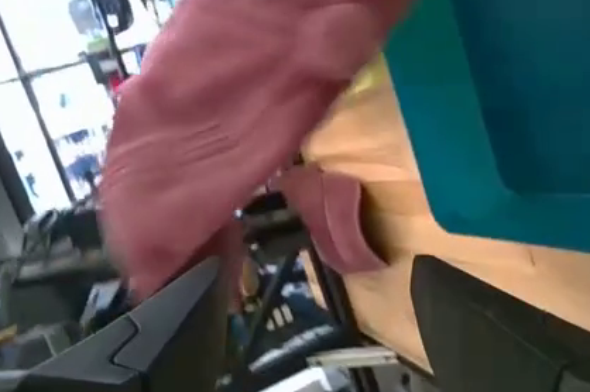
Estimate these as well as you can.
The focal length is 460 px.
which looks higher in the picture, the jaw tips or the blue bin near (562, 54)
the blue bin near (562, 54)
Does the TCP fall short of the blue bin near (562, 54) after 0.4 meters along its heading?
nope
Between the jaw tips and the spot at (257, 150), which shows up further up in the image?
the spot at (257, 150)
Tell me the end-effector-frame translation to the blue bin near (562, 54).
right by 0.166 meters; up by 0.043 meters; forward by 0.213 meters
